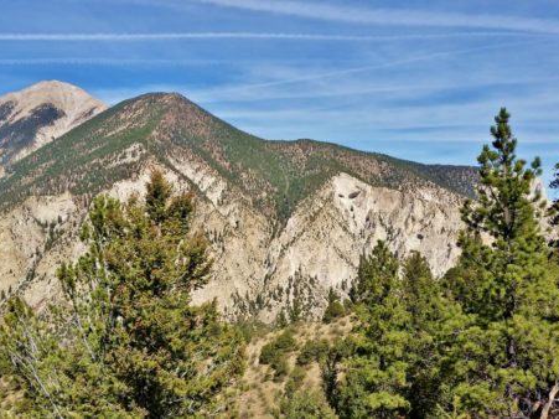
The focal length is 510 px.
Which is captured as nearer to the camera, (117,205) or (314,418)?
(117,205)

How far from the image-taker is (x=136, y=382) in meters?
17.9

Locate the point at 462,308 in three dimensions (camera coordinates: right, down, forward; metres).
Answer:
(7.64, 4.11, 21.48)

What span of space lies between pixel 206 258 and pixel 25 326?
6698 mm

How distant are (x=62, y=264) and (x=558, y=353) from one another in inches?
684

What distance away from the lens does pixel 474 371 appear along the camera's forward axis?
18.8m

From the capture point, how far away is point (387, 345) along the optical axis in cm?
2768

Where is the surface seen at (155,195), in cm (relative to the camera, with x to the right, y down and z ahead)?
(-488, -56, 1990)

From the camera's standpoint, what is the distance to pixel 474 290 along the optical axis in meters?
20.1

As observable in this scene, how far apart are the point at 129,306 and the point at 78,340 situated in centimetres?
255

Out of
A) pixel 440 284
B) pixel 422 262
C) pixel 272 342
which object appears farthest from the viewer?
pixel 272 342

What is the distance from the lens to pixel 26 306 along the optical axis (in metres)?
16.7

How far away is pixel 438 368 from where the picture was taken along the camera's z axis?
20.8 meters

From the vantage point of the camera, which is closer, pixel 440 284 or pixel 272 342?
pixel 440 284

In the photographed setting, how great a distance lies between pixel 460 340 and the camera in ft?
61.2

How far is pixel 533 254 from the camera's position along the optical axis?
1885 centimetres

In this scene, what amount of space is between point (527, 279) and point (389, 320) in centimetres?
1070

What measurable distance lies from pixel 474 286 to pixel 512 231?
263 centimetres

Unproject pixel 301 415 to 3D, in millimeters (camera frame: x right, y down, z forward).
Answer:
(1881, 17615, 43539)

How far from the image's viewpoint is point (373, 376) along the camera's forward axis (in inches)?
1071

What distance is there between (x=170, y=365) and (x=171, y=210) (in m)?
5.92

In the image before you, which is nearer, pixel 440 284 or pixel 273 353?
pixel 440 284

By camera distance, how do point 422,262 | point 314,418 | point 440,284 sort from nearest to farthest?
point 440,284, point 314,418, point 422,262
